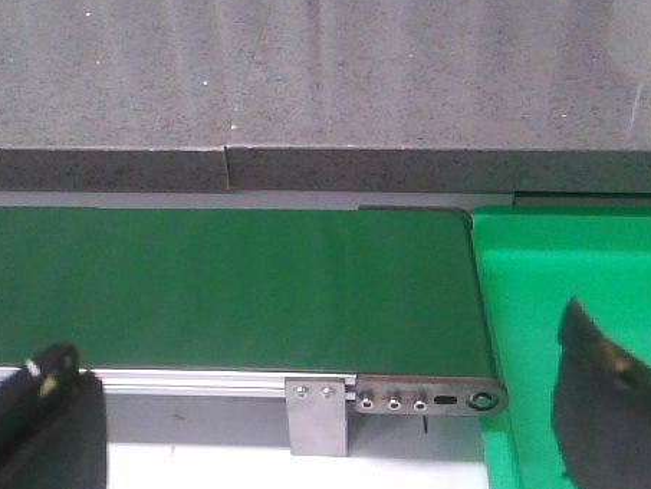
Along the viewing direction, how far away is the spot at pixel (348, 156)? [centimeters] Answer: 53.2 centimeters
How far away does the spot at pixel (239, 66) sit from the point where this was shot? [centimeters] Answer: 64.2 centimeters
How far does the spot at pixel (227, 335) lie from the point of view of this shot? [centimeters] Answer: 41.7 centimeters
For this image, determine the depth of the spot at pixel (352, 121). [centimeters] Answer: 55.8 centimeters
